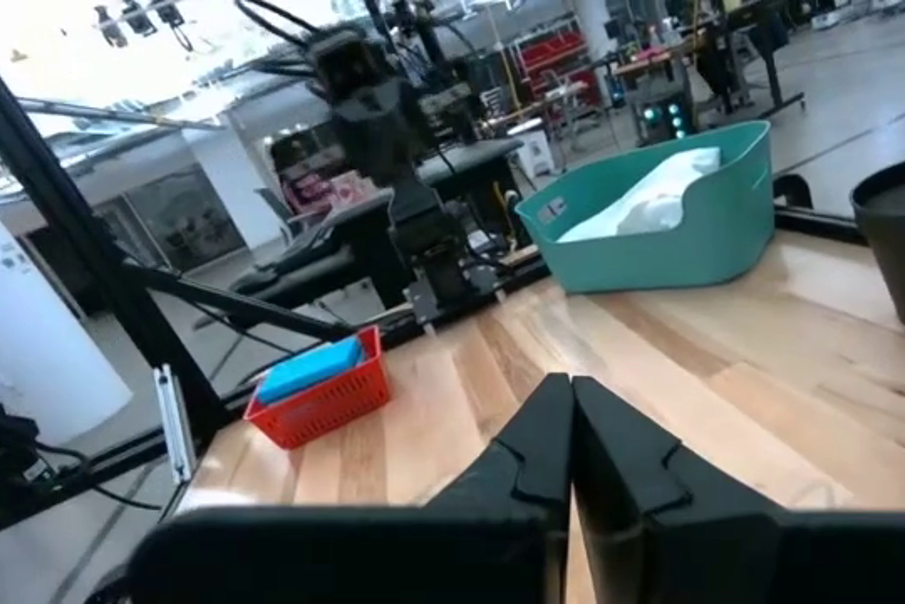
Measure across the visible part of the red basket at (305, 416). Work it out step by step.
Actual size ≈ 13.9 cm
Edge pixels: (262, 428), (381, 362)
Size in pixels = √((381 − 262)² + (428 − 362)²) = 136 px
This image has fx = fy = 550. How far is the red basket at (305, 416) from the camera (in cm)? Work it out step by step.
Distance from the camera = focal length × actual size ÷ size in pixels = 550 × 13.9 ÷ 136 = 56.2 cm
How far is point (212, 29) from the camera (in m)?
4.60
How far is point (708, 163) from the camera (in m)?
0.63
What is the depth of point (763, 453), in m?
0.34
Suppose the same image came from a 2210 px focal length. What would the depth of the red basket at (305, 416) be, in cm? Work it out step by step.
Distance from the camera = focal length × actual size ÷ size in pixels = 2210 × 13.9 ÷ 136 = 225.9 cm
